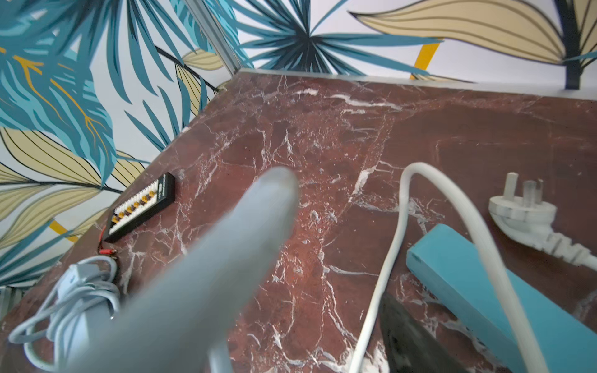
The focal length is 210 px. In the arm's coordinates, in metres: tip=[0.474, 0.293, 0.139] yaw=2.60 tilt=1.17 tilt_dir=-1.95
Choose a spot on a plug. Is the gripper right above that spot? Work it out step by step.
Plug: at (523, 215)
Spot straight below the gripper: (342, 332)
Gap right in the image ≈ 0.147 m
Gap up in the image ≈ 0.060 m
Image right, in the arm's axes = (cos(yaw), sin(yaw)) = (cos(2.60), sin(2.60)) = (-0.857, 0.516)
Image up, in the arm's axes = (-sin(yaw), cos(yaw)) = (-0.516, -0.857)
Move = gap right · image right + gap up · image up = 0.147 · (-0.857, 0.516) + 0.060 · (-0.516, -0.857) = (-0.157, 0.024) m
New position = tip + move = (0.474, 0.293) + (-0.157, 0.024) = (0.317, 0.317) m
Length of the move = √((-0.157)² + 0.024²) = 0.159 m
Lined up (within 0.02 m)? 0.159 ≥ 0.02, so no
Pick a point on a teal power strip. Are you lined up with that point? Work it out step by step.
Teal power strip: at (442, 258)
Spot straight below the gripper: (342, 332)
Gap right in the image ≈ 0.081 m
Gap up in the image ≈ 0.032 m
Image right, in the arm's axes = (cos(yaw), sin(yaw)) = (cos(2.60), sin(2.60)) = (-0.857, 0.516)
Image up, in the arm's axes = (-sin(yaw), cos(yaw)) = (-0.516, -0.857)
Move = gap right · image right + gap up · image up = 0.081 · (-0.857, 0.516) + 0.032 · (-0.516, -0.857) = (-0.086, 0.014) m
New position = tip + move = (0.474, 0.293) + (-0.086, 0.014) = (0.388, 0.307) m
Length of the move = √((-0.086)² + 0.014²) = 0.087 m
Lined up (within 0.02 m)? 0.087 ≥ 0.02, so no
